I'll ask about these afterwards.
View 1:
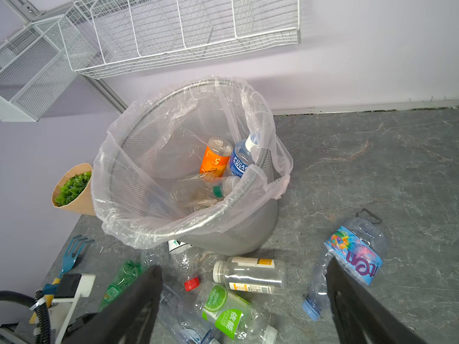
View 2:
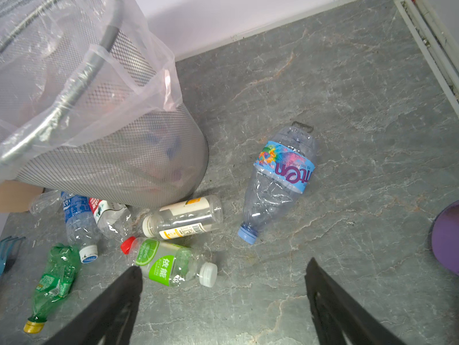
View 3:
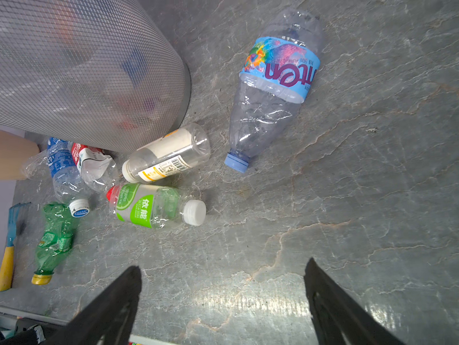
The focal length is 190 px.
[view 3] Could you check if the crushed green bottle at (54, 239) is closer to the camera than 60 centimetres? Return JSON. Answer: {"value": true}
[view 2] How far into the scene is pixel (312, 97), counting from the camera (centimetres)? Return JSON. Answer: {"value_cm": 40.1}
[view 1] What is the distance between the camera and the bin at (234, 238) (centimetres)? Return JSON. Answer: {"value_cm": 33.1}
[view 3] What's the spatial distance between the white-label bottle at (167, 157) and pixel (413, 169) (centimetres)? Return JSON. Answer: {"value_cm": 29.0}
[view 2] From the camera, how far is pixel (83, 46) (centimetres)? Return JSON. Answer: {"value_cm": 30.6}
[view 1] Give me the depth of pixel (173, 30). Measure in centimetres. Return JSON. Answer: {"value_cm": 52.9}
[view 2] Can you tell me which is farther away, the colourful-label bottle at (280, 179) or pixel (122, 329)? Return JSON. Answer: {"value": "colourful-label bottle at (280, 179)"}
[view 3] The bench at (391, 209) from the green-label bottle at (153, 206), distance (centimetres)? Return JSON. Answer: {"value_cm": 28.2}
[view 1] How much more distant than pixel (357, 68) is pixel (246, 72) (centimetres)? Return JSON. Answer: {"value_cm": 10.1}
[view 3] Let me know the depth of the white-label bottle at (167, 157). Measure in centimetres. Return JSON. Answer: {"value_cm": 27.7}
